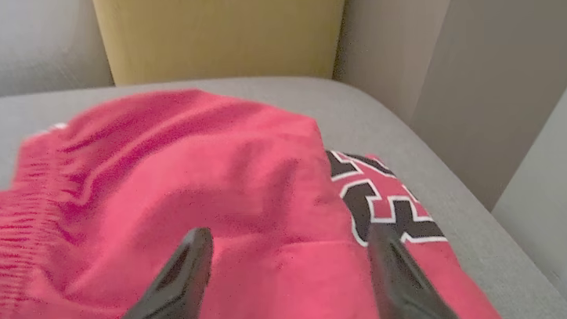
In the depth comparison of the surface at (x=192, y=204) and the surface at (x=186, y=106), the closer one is the surface at (x=192, y=204).
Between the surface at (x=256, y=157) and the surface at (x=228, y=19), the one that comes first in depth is the surface at (x=256, y=157).
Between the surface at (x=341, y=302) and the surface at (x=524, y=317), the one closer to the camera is the surface at (x=341, y=302).
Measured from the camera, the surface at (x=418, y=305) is 7.7 centimeters away.
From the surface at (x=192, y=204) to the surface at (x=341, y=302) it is 6.6 centimeters.
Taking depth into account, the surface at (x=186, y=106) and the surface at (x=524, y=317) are 21.9 centimeters apart.
